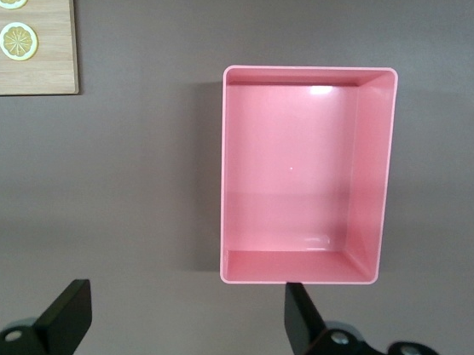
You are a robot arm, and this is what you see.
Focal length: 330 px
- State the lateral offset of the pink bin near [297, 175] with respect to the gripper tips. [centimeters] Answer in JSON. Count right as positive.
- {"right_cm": 16.2}
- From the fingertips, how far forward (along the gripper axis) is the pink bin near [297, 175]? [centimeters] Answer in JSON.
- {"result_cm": 41.4}
